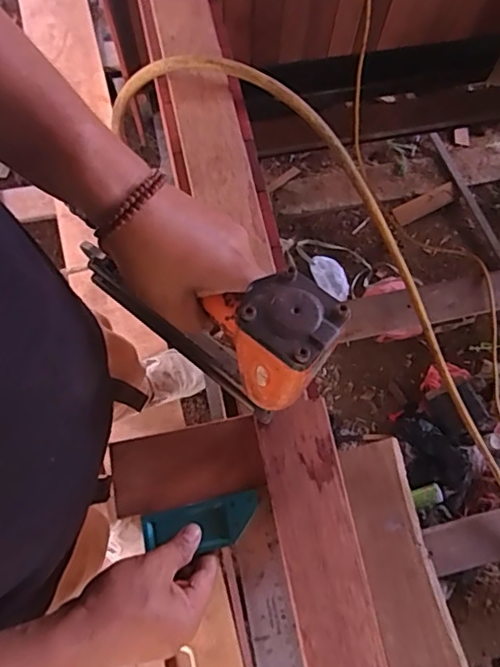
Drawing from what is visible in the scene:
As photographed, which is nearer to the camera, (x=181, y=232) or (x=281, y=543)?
(x=181, y=232)

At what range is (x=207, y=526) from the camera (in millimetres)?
486

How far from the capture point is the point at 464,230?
214.0 cm

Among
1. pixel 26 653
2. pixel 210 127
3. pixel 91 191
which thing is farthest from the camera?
pixel 210 127

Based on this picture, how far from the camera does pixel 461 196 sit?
2166mm

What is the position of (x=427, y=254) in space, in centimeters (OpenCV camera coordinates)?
(68.7, -30.8, 207.6)

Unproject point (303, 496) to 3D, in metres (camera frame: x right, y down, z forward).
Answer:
(0.047, 0.137, 0.479)

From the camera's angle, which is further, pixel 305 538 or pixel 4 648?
pixel 305 538

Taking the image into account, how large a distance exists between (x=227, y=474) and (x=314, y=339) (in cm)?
20.9

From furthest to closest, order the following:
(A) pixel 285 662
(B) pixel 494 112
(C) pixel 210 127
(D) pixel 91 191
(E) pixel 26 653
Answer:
(B) pixel 494 112 → (C) pixel 210 127 → (A) pixel 285 662 → (E) pixel 26 653 → (D) pixel 91 191

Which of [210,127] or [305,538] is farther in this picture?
[210,127]

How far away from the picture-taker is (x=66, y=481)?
324 mm

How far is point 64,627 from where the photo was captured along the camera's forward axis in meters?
0.389

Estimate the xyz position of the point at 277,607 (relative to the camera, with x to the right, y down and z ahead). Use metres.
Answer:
(0.025, 0.223, 0.467)

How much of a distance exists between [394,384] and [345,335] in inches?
35.98

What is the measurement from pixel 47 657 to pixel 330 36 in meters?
1.362

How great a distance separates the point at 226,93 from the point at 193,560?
0.477 metres

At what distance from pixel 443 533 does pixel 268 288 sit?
936mm

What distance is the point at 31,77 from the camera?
1.077ft

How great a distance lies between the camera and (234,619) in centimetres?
115.0

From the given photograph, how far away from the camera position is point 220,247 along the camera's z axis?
36.3 cm

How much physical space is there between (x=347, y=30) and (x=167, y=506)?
119.8cm

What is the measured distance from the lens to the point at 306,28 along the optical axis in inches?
51.81
